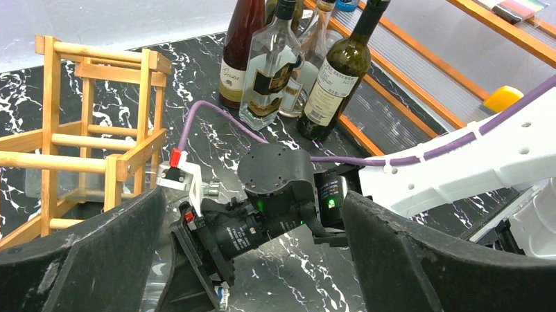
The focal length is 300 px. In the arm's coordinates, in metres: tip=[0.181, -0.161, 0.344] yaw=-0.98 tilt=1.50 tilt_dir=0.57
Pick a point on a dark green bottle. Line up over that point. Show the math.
Dark green bottle: at (271, 3)
Going straight down, the gripper lands at: (208, 306)
Offset right in the image ≈ 0.047 m
Offset up in the image ≈ 0.410 m
Image right, in the arm's axes = (cos(yaw), sin(yaw)) = (cos(-0.98), sin(-0.98)) = (0.557, -0.830)
Image up, in the arm's axes = (-sin(yaw), cos(yaw)) = (0.830, 0.557)
Move = offset right * image right + offset up * image up = 0.047 * (0.557, -0.830) + 0.410 * (0.830, 0.557) = (0.366, 0.189) m
Goal = tip + move = (0.181, -0.161) + (0.366, 0.189) = (0.547, 0.028) m
Distance to move = sqrt(0.366^2 + 0.189^2) = 0.412 m
Lined up before the move (within 0.02 m)? 0.412 >= 0.02, so no
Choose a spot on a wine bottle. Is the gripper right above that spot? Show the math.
Wine bottle: at (346, 63)
Going straight down, the gripper lands at: (208, 306)
Offset right in the image ≈ 0.178 m
Offset up in the image ≈ 0.332 m
Image right, in the arm's axes = (cos(yaw), sin(yaw)) = (cos(-0.98), sin(-0.98)) = (0.557, -0.830)
Image up, in the arm's axes = (-sin(yaw), cos(yaw)) = (0.830, 0.557)
Move = offset right * image right + offset up * image up = 0.178 * (0.557, -0.830) + 0.332 * (0.830, 0.557) = (0.375, 0.037) m
Goal = tip + move = (0.181, -0.161) + (0.375, 0.037) = (0.556, -0.124) m
Distance to move = sqrt(0.375^2 + 0.037^2) = 0.377 m
Lined up (within 0.02 m)? 0.377 >= 0.02, so no
